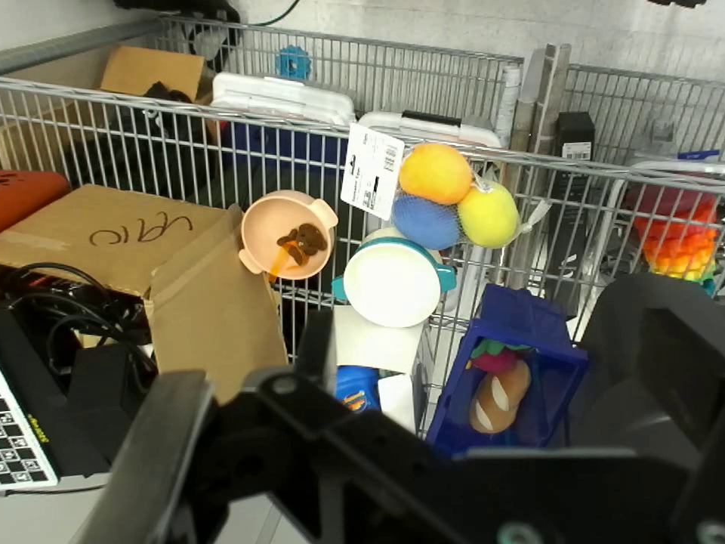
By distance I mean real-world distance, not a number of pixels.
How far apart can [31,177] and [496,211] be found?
63.4 centimetres

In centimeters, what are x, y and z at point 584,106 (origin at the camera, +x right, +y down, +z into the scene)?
(48.4, -36.1, 118.8)

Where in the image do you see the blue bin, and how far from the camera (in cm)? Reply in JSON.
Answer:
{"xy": [523, 323], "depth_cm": 63.3}

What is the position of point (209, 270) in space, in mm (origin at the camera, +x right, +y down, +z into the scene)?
(-190, -2, 702)

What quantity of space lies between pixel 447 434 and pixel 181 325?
371 millimetres

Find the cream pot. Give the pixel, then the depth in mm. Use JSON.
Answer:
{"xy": [393, 287], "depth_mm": 686}

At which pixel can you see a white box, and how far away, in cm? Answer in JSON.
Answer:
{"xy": [374, 338], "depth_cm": 75.0}

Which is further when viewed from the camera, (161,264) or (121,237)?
(121,237)

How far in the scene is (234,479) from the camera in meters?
0.114

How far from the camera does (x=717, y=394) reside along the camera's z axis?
0.121m

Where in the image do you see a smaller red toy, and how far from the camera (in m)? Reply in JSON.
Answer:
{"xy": [494, 362], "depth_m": 0.642}

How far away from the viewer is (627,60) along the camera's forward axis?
46.40 inches

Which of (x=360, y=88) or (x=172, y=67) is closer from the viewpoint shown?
(x=172, y=67)

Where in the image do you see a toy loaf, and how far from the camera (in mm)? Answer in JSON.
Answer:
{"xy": [500, 396], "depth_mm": 659}

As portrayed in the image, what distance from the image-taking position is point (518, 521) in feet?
0.228

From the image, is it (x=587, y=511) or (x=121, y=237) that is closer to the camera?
(x=587, y=511)

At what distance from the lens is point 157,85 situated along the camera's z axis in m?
1.118

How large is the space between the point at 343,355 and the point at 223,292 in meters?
0.178

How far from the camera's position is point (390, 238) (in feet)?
2.186

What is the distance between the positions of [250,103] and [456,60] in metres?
0.463

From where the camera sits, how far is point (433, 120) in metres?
1.085

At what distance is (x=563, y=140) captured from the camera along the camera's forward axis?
105.0cm
